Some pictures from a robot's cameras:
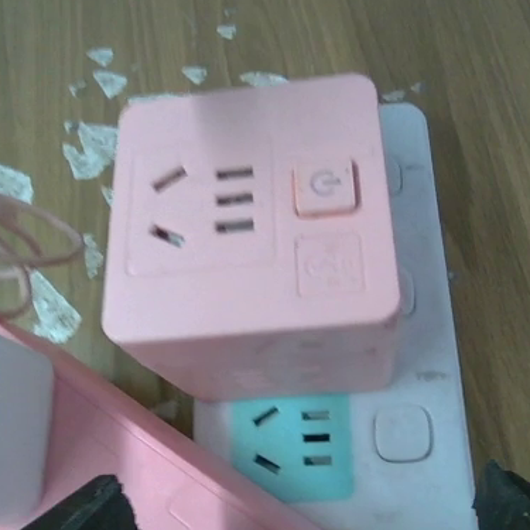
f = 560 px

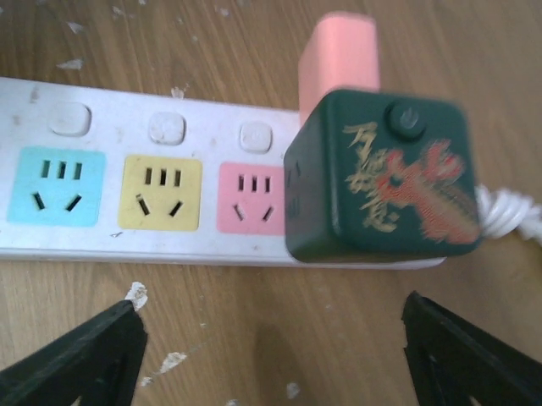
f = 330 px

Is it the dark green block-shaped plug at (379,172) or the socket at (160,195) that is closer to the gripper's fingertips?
The dark green block-shaped plug

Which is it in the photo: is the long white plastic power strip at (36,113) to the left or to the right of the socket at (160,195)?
Left

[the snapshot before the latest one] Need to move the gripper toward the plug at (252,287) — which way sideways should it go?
Left

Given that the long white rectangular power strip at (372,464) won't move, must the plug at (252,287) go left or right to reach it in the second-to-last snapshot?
Right

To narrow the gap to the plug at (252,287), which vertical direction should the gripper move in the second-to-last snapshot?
Up

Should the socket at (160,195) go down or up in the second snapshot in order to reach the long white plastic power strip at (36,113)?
Up

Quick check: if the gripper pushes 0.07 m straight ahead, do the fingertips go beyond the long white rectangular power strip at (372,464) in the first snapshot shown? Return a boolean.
True

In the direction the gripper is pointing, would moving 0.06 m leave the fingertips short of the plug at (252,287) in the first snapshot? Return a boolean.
False

